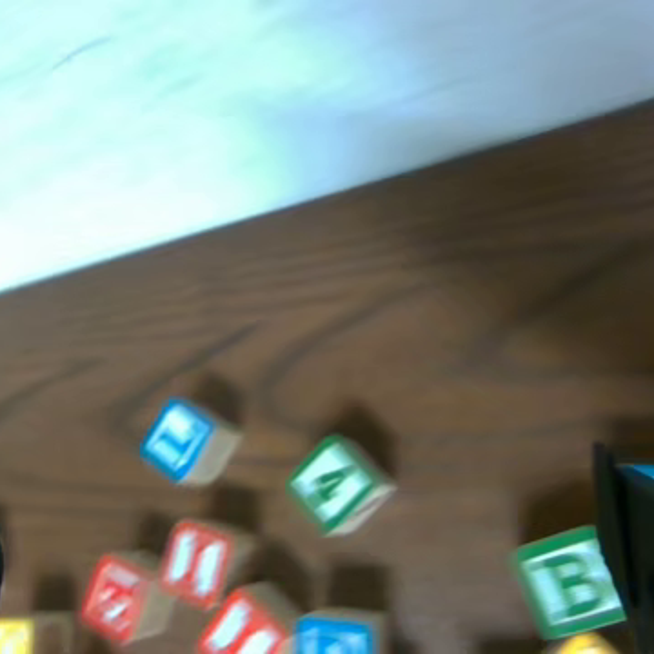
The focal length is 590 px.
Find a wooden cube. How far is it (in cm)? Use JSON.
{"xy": [126, 611], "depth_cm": 26.6}
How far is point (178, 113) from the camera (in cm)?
25.7
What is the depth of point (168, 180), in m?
0.30
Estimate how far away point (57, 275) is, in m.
0.39
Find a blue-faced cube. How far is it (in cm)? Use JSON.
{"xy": [189, 444], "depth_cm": 28.0}
